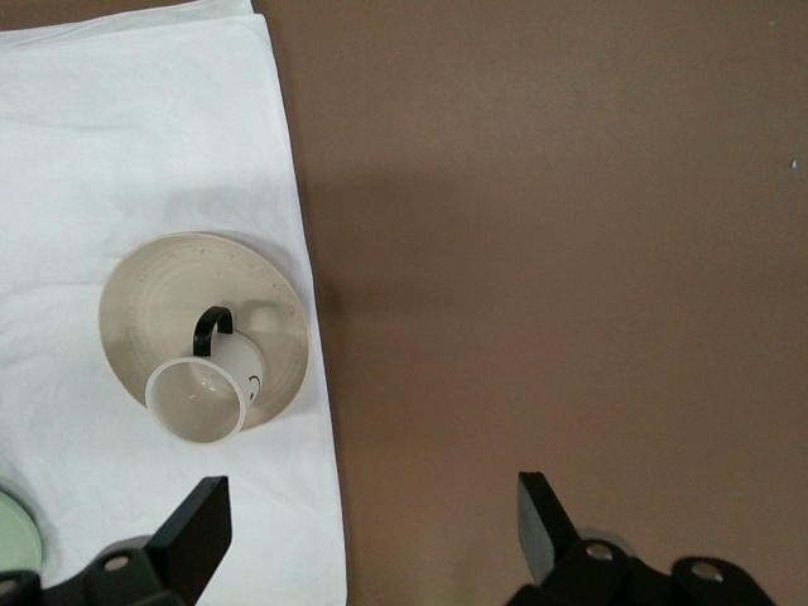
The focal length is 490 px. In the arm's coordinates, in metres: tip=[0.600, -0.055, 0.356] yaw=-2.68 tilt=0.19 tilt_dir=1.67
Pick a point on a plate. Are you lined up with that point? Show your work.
Plate: at (152, 284)
Spot straight below the gripper: (415, 263)
Gap right in the image ≈ -0.280 m
Gap up in the image ≈ -0.020 m
Image right, in the arm's axes = (cos(yaw), sin(yaw)) = (cos(-2.68), sin(-2.68)) = (-0.895, -0.445)
Image up, in the arm's axes = (-sin(yaw), cos(yaw)) = (0.445, -0.895)
Move = gap right * image right + gap up * image up = -0.280 * (-0.895, -0.445) + (-0.020) * (0.445, -0.895) = (0.242, 0.143) m
New position = tip + move = (0.600, -0.055) + (0.242, 0.143) = (0.842, 0.088) m
Distance to move = sqrt(0.242^2 + 0.143^2) = 0.281 m
Lined up (within 0.02 m)? 0.281 >= 0.02, so no
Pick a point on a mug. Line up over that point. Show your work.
Mug: at (202, 398)
Spot straight below the gripper: (415, 263)
Gap right in the image ≈ -0.240 m
Gap up in the image ≈ -0.151 m
Image right, in the arm's axes = (cos(yaw), sin(yaw)) = (cos(-2.68), sin(-2.68)) = (-0.895, -0.445)
Image up, in the arm's axes = (-sin(yaw), cos(yaw)) = (0.445, -0.895)
Move = gap right * image right + gap up * image up = -0.240 * (-0.895, -0.445) + (-0.151) * (0.445, -0.895) = (0.148, 0.242) m
New position = tip + move = (0.600, -0.055) + (0.148, 0.242) = (0.748, 0.187) m
Distance to move = sqrt(0.148^2 + 0.242^2) = 0.284 m
Lined up to begin with (within 0.02 m)? 0.284 >= 0.02, so no
